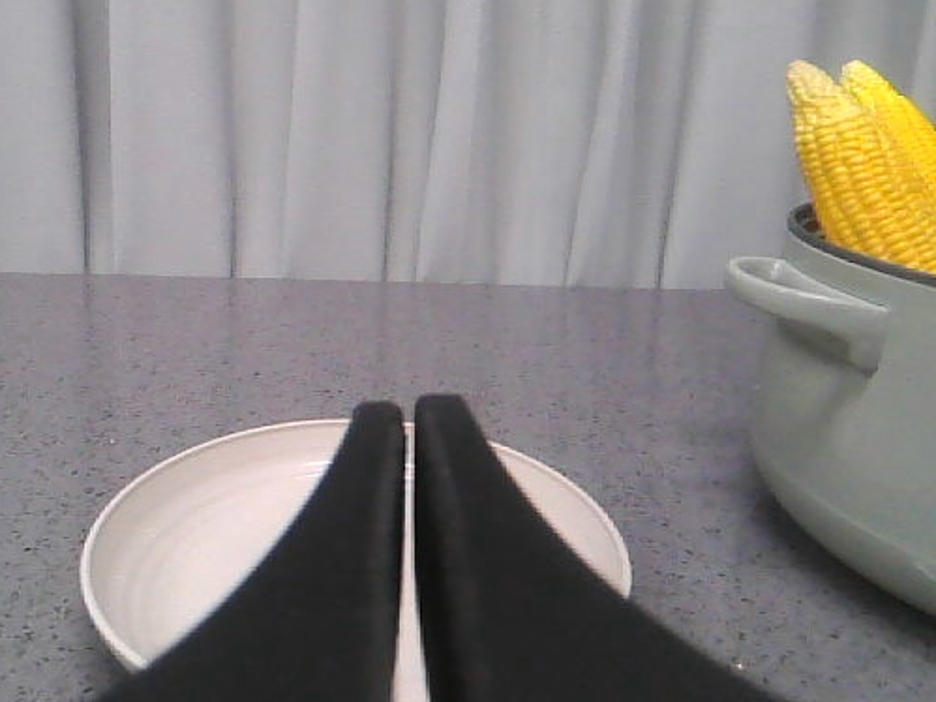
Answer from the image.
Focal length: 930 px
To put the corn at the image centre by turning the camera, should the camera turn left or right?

right

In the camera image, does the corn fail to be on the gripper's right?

no

